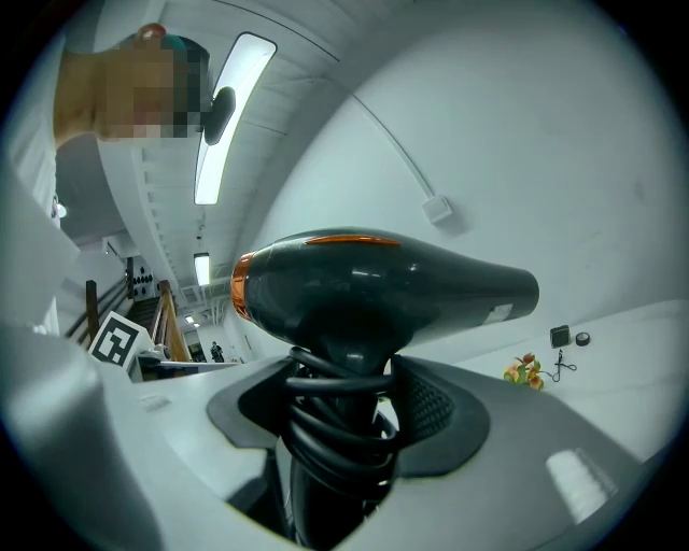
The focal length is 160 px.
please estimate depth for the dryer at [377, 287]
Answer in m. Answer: about 0.077m
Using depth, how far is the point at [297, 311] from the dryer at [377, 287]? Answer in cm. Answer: about 4.4cm
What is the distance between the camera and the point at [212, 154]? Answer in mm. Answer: about 679mm
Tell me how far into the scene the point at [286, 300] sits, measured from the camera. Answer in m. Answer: about 0.085m
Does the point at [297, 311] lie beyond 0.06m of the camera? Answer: yes
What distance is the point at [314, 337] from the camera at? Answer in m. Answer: about 0.091m
